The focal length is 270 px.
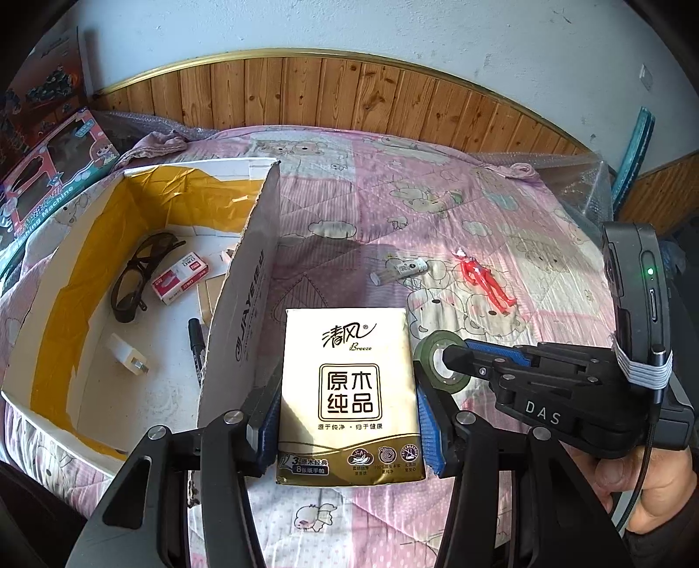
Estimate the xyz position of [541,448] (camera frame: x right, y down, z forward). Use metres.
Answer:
(0.058, 0.046, 0.055)

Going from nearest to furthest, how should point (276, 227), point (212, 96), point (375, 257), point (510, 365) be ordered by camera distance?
point (510, 365) < point (276, 227) < point (375, 257) < point (212, 96)

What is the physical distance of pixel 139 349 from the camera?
226 mm

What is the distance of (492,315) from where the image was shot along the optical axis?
12.81 inches

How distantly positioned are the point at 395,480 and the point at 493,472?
3.8 cm

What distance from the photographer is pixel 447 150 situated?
2.049ft

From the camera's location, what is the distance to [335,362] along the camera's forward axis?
10.1 centimetres

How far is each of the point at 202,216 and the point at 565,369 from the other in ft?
1.365

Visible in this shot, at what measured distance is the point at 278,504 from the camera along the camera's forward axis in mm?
170

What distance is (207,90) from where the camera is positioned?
0.448m

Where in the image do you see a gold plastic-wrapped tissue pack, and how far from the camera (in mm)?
(350, 393), 94 mm

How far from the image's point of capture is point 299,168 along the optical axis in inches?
18.62

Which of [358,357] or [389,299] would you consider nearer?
[358,357]

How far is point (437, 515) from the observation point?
17.5 centimetres

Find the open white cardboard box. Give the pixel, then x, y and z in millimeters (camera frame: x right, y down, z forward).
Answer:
(245, 280), at (-76, -11, 186)

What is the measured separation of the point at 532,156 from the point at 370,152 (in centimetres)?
53.0

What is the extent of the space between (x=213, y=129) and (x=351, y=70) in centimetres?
38.2

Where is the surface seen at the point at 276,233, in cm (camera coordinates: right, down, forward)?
(-8.8, -7.5, 30.9)

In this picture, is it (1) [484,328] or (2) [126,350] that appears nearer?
(2) [126,350]
